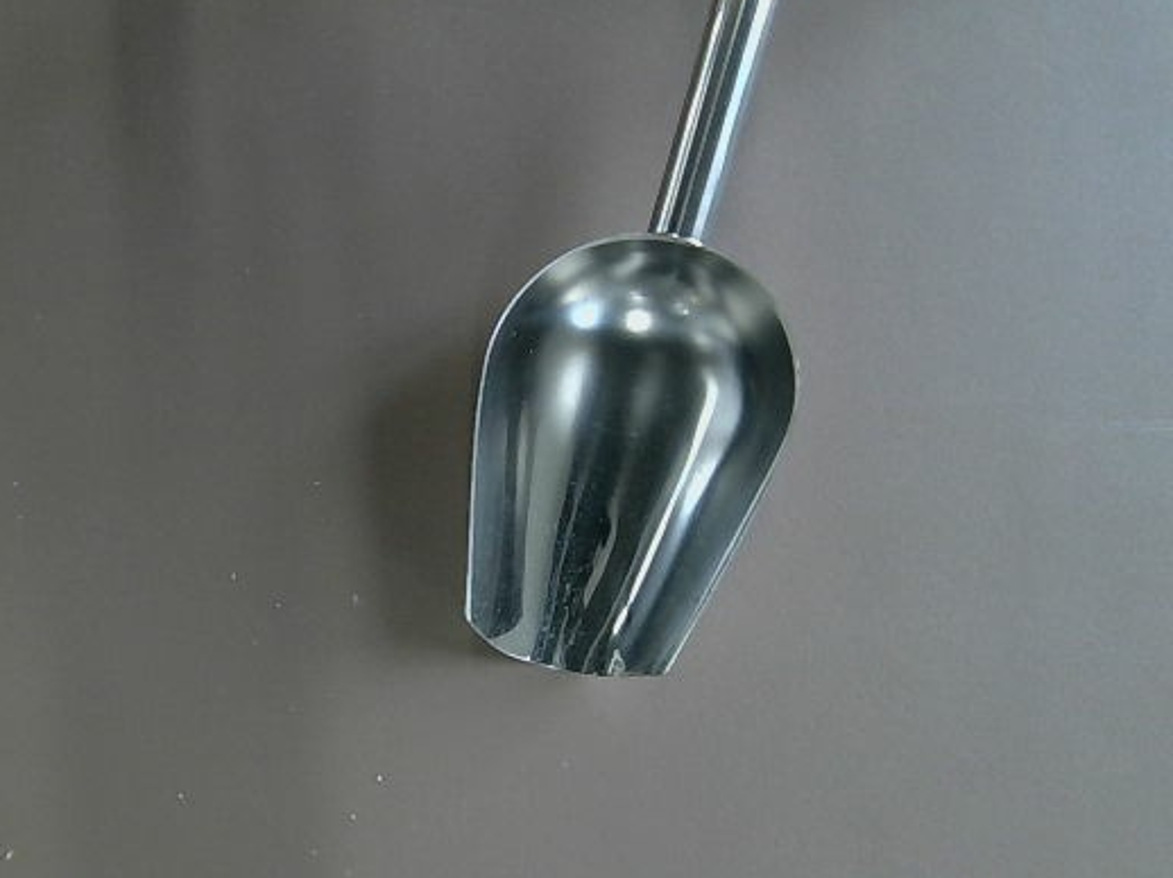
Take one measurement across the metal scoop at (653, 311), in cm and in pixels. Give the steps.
Real size ~ 8.1 cm
Edge pixels: (519, 295), (782, 327)
Apparent size = sqrt((782 - 519)**2 + (327 - 295)**2) = 265 px
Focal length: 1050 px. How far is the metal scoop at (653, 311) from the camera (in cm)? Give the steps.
Distance = focal length * real size / apparent size = 1050 * 8.1 / 265 = 32.1 cm
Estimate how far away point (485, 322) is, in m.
0.365
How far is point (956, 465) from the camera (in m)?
0.364
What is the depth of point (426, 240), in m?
0.364
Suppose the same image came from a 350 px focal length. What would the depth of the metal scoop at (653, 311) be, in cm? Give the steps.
Distance = focal length * real size / apparent size = 350 * 8.1 / 265 = 10.7 cm
